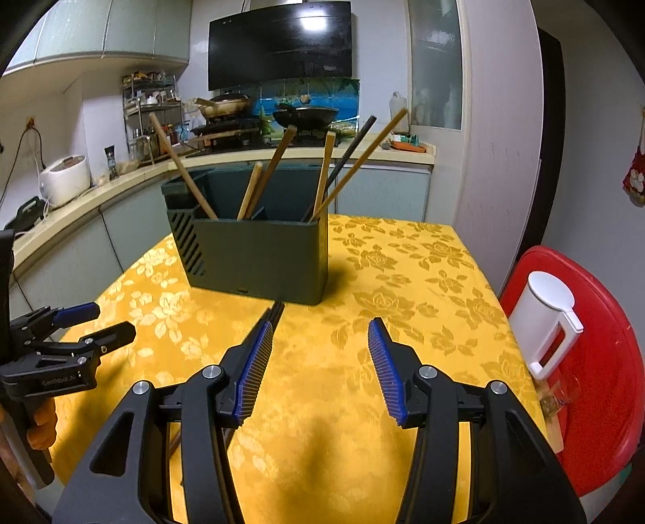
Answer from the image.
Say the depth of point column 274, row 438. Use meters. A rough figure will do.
I'd estimate 0.17 m.
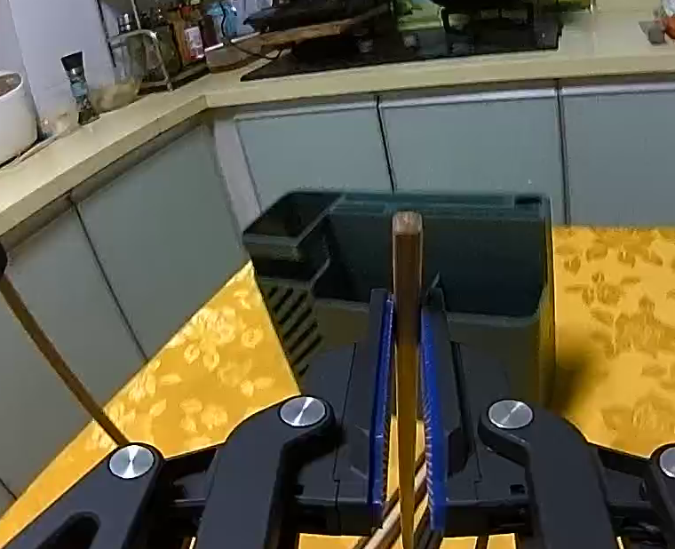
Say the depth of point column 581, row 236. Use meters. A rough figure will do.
I'd estimate 0.57 m.
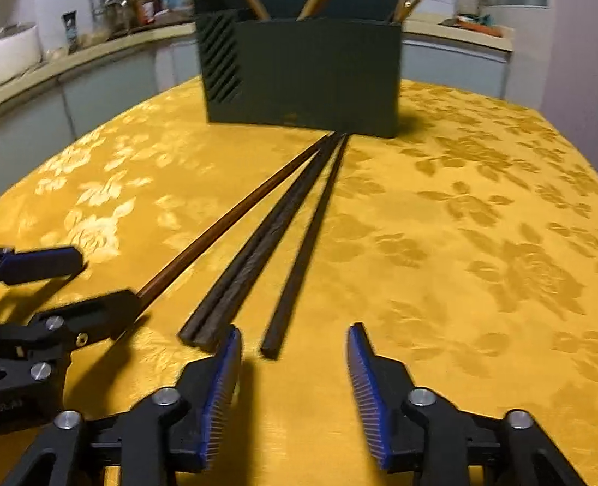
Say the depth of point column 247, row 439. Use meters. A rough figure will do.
I'd estimate 0.11 m.
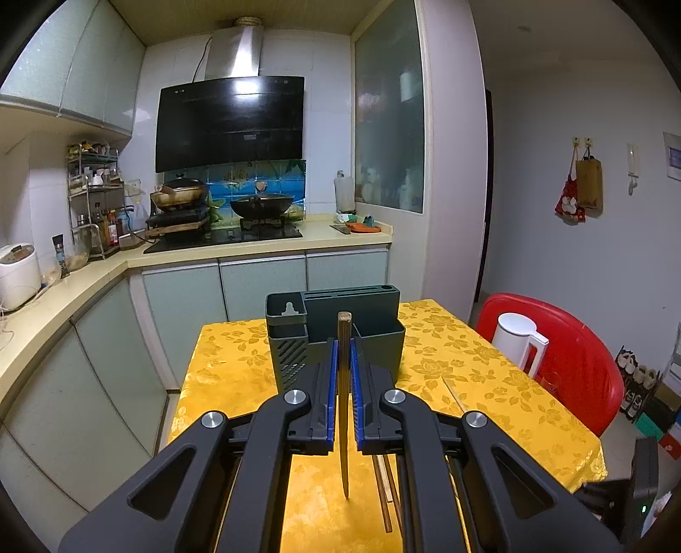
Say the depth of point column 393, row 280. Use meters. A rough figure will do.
I'd estimate 1.19 m.
